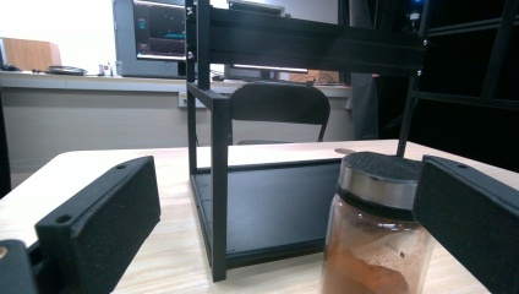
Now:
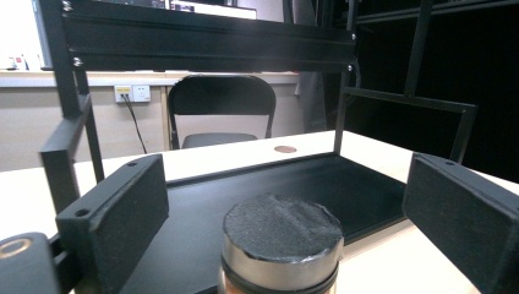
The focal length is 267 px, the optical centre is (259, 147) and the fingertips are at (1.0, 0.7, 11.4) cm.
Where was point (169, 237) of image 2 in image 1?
[254, 205]
